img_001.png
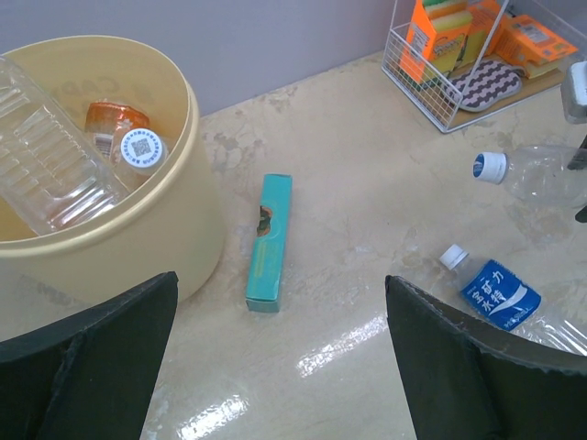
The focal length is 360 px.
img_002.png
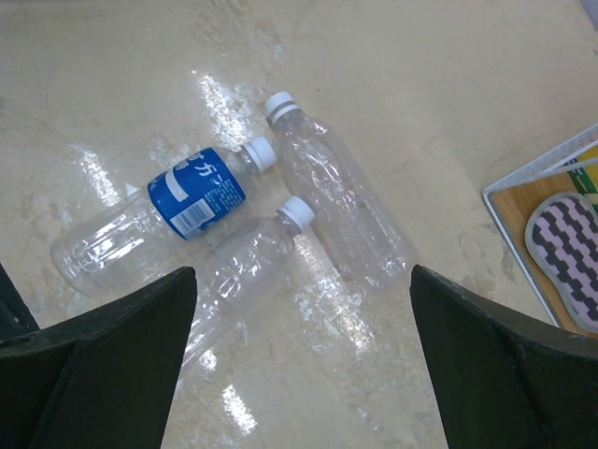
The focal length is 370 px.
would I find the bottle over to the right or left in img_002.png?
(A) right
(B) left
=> B
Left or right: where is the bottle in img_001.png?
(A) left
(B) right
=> B
